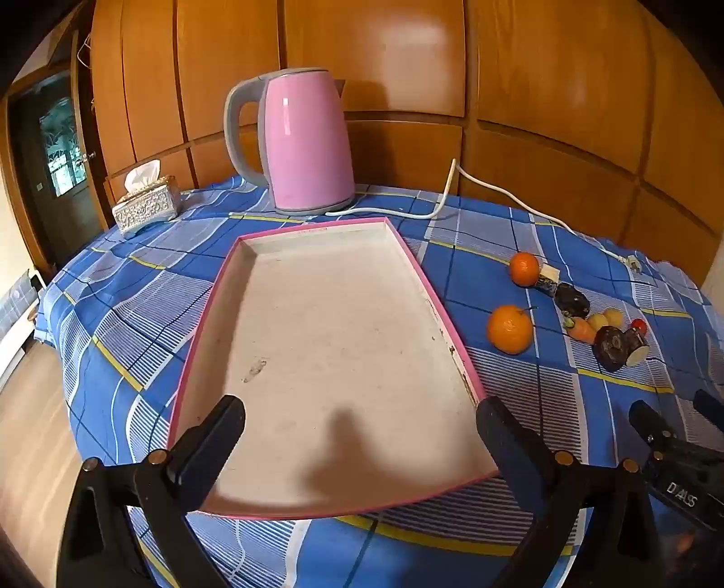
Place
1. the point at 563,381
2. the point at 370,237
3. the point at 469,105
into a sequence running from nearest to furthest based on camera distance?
the point at 563,381 → the point at 370,237 → the point at 469,105

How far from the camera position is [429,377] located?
188 mm

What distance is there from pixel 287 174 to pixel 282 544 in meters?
0.43

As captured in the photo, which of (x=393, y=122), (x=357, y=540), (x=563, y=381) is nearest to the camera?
(x=357, y=540)

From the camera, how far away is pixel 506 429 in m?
0.08

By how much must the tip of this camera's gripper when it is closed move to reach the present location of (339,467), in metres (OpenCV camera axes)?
(-0.012, 0.054, 0.013)

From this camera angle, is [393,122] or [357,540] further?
[393,122]

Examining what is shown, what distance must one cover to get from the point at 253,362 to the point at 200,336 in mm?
48

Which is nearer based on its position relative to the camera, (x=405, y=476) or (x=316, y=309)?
(x=405, y=476)

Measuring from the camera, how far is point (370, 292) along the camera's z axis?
260mm

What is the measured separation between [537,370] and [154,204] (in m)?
0.75

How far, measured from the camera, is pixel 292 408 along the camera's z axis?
0.572 ft

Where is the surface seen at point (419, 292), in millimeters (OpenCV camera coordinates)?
(51, -19, 236)

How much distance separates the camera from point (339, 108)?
1.103 ft

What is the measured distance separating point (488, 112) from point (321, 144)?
0.31m

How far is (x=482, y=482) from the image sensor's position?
5.14 inches

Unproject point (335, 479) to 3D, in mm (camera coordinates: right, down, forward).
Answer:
(-14, 94, 139)

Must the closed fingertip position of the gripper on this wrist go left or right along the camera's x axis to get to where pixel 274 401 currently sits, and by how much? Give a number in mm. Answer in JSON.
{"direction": "left", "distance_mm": 58}

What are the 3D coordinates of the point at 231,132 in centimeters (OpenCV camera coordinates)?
(-18.9, -26.8, 31.3)

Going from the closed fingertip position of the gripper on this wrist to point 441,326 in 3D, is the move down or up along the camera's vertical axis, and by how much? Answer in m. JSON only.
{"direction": "up", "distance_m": 0.026}

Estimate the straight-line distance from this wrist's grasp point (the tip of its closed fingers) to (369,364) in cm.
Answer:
6.9

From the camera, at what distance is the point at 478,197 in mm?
478

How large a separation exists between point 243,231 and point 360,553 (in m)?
0.42

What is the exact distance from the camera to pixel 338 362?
0.20m

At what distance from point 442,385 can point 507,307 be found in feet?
0.28

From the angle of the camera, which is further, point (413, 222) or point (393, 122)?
point (393, 122)

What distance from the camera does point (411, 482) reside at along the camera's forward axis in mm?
135
